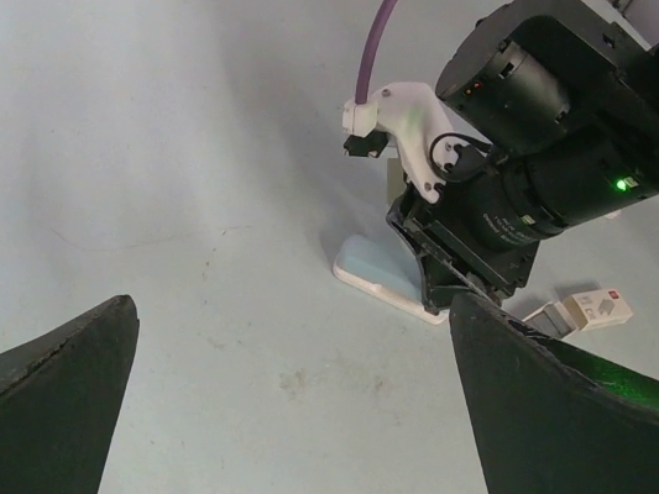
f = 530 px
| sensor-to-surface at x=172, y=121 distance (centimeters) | 51.3 |
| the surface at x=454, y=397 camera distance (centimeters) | 42.7 |
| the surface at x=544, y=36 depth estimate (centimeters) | 23.5 |
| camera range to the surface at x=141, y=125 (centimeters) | 50.0 |
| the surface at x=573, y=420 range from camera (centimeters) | 8.5 |
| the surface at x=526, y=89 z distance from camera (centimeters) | 24.5 |
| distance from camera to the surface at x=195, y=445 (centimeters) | 35.7 |
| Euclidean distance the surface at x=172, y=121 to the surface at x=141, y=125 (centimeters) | 3.0 |
